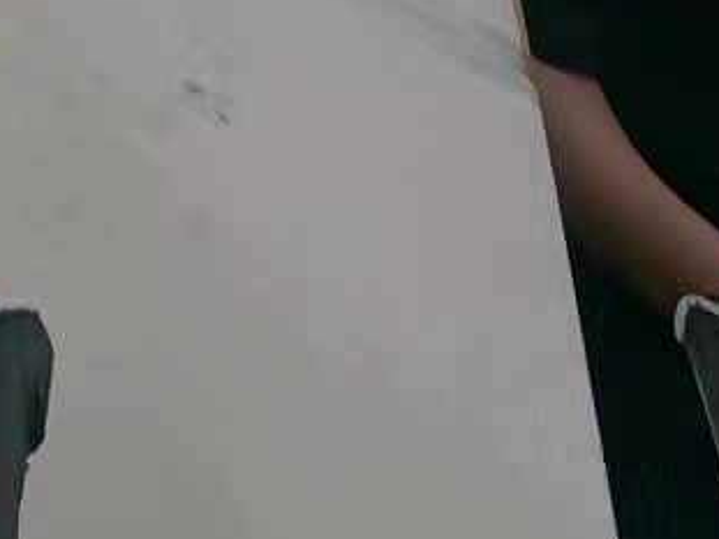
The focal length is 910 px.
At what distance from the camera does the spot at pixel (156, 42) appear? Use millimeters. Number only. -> 296
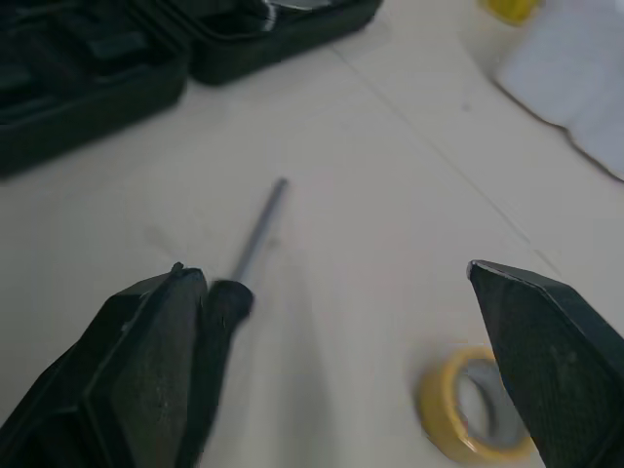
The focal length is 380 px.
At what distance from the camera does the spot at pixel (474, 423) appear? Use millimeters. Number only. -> 158
